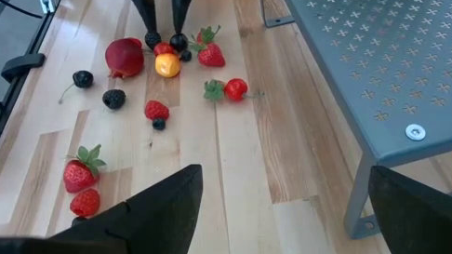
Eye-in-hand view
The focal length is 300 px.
If every pixel's x is replaced by image width minus x, does the small orange round fruit located at (167, 65) then sit to the right or left of the small red strawberry located at (85, 205)?
[A] left
[B] right
A
Is it false or true that the small red strawberry located at (85, 205) lies on the side of the small orange round fruit located at (167, 65) opposite the right?
[A] true
[B] false
A
